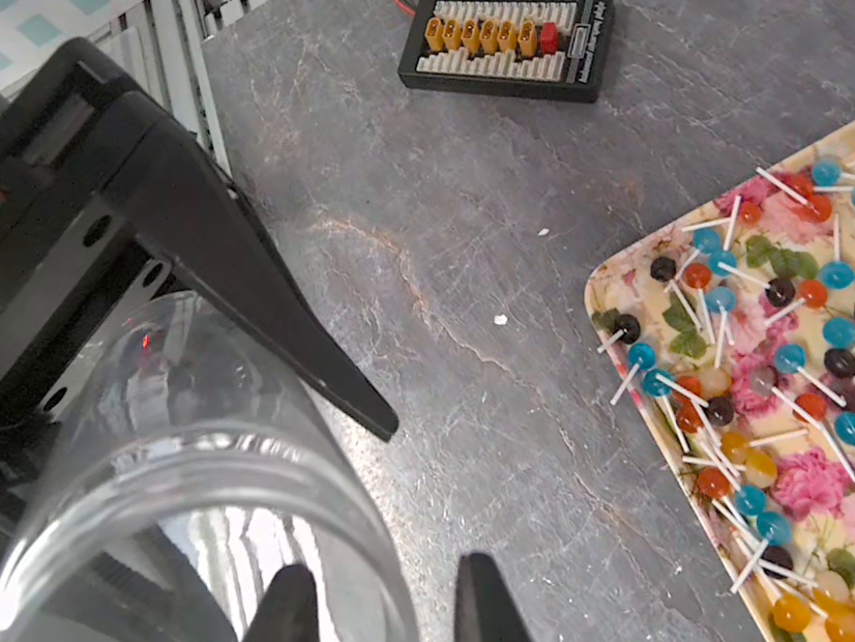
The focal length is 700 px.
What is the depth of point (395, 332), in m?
0.46
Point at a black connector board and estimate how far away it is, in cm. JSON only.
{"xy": [491, 46], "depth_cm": 49.0}
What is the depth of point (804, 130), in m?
0.41
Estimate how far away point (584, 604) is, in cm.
36.7
